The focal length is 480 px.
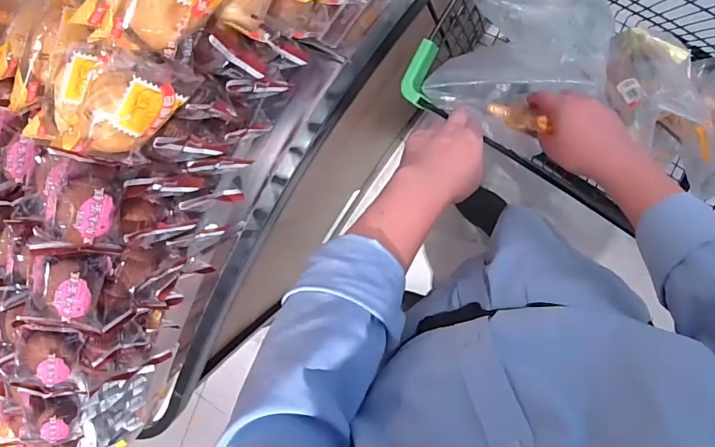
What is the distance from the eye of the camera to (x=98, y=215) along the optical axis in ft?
1.244

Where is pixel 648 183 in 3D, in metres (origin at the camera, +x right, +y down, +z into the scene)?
(0.271, -0.047, 0.395)

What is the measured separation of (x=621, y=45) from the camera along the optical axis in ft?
2.327

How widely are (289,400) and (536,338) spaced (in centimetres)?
17.0

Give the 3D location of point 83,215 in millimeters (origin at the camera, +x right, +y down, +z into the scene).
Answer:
(-244, -17, 372)

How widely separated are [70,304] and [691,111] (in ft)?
2.791

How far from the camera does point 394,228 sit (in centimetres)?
42.2

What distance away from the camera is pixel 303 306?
14.20 inches

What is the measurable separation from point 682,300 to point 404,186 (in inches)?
10.76

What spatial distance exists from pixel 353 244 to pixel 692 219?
285 millimetres

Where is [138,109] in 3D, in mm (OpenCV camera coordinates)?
(-176, -93, 342)

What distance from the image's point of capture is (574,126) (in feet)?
1.473

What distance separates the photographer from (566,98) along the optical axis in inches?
18.48

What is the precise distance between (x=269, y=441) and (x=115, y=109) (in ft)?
0.881

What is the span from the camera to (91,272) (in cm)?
41.2

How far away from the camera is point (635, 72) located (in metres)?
0.688

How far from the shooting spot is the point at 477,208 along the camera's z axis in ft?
4.374
